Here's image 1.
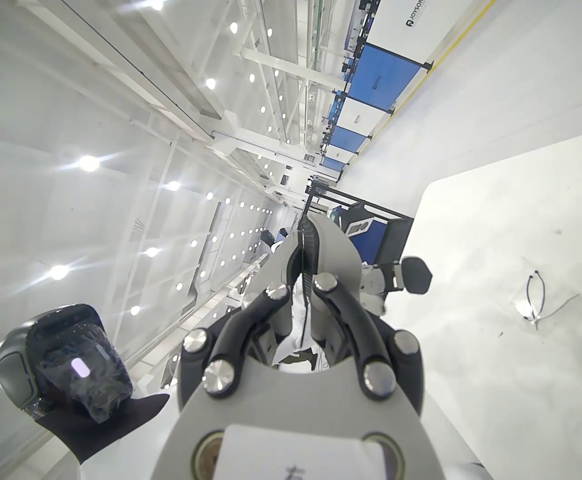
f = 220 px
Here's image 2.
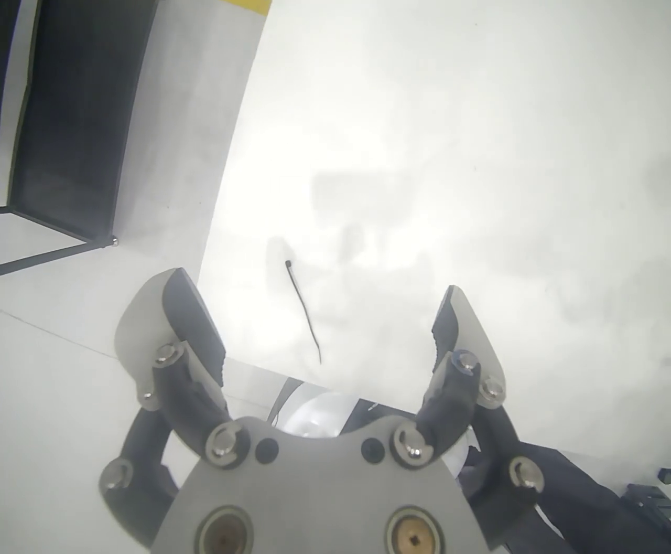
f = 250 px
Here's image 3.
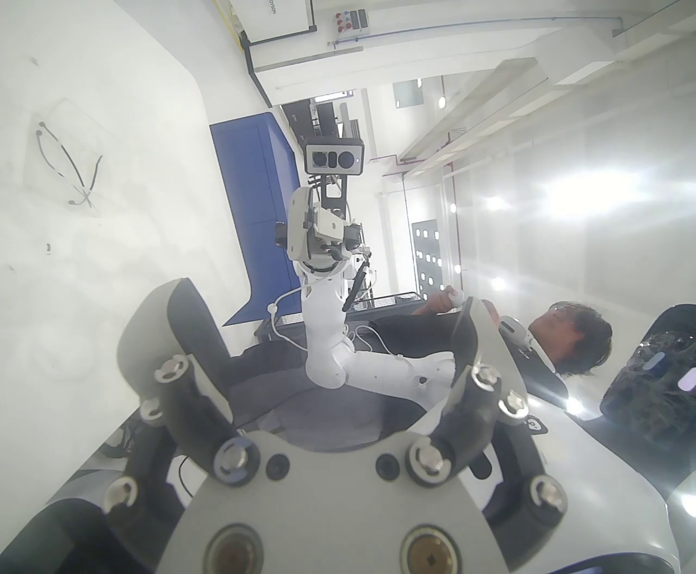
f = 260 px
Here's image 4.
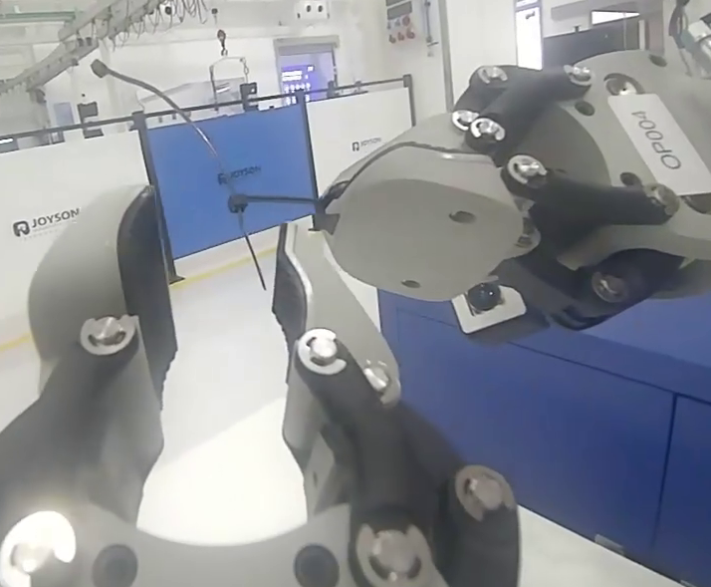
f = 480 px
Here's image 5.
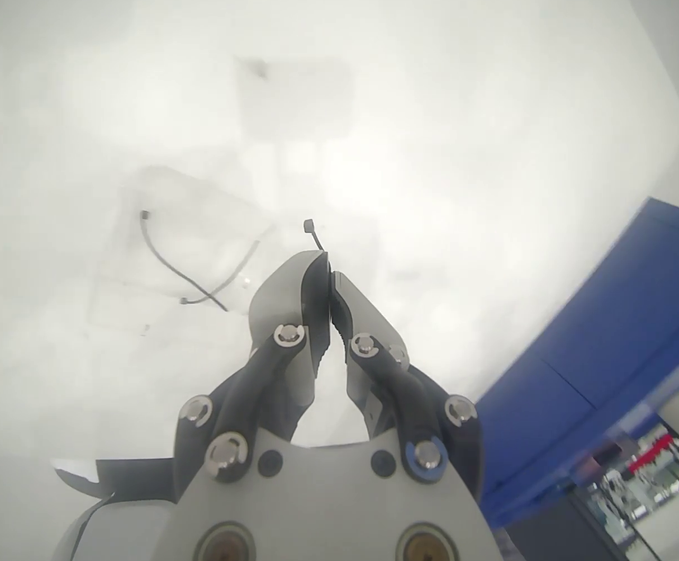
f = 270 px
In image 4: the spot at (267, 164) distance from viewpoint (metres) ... 3.6
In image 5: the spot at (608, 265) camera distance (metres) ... 0.4
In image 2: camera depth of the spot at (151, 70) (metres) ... 0.7
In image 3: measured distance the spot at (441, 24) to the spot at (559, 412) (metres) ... 5.3
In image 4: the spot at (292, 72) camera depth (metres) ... 5.0
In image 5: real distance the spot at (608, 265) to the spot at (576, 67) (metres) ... 0.3
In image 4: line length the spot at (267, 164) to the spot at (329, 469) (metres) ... 3.7
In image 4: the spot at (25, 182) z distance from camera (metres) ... 2.4
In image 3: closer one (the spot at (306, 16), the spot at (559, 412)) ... spot at (559, 412)
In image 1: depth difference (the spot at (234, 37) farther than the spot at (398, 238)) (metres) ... 2.6
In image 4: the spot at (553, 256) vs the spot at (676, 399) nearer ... spot at (553, 256)
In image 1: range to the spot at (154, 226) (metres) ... 4.1
